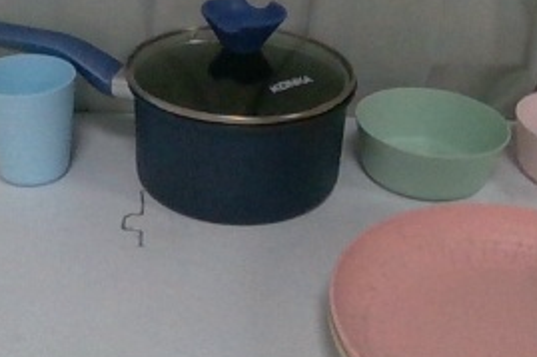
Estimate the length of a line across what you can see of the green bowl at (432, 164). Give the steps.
True span: about 10.9 cm
Opposite edges: (360, 144), (506, 144)
Span in the image = 506 - 360 = 146 px
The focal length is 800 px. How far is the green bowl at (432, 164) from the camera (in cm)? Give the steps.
Depth = focal length * true span / span in the image = 800 * 10.9 / 146 = 59.7 cm
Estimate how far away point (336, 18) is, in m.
0.652
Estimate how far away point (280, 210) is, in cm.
57.2
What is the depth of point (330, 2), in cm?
64.2
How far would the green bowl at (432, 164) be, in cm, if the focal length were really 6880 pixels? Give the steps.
Depth = focal length * true span / span in the image = 6880 * 10.9 / 146 = 513.6 cm
